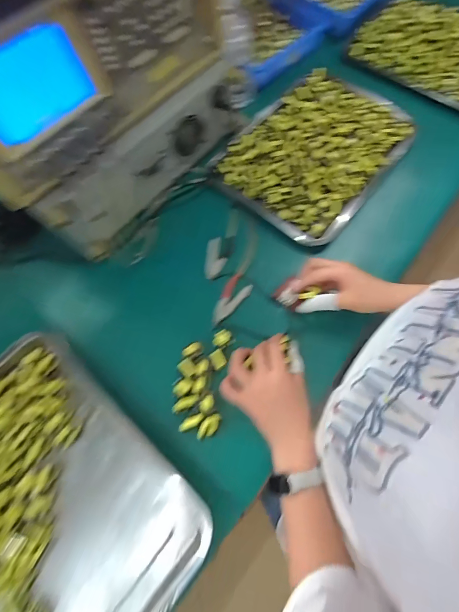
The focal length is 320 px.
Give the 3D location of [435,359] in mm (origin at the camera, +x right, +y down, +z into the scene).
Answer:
(173, 43, 245)

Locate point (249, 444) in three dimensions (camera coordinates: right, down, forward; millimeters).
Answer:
(39, 195, 494)

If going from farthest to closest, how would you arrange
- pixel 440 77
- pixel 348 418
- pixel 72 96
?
pixel 440 77, pixel 72 96, pixel 348 418

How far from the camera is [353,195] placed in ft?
1.722

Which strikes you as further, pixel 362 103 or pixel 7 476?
pixel 362 103

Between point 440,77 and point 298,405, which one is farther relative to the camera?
point 440,77

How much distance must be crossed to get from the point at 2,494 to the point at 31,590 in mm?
112

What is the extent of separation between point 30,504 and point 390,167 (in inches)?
29.51

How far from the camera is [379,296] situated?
406 millimetres

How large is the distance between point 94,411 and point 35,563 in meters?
0.163

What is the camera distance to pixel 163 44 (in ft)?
1.422

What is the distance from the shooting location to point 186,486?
0.441 metres

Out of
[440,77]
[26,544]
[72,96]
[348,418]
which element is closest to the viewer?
[348,418]

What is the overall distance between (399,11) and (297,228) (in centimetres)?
57.6

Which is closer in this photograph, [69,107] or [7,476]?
[69,107]

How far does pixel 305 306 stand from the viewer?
0.450 m

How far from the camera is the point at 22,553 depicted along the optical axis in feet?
1.495

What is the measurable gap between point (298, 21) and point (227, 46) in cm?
32.1

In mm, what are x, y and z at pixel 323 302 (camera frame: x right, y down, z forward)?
(142, -9, 443)

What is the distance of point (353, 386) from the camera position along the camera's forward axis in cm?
29.0

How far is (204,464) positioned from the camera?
0.478 meters

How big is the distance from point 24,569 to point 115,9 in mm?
670

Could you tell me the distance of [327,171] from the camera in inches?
20.20
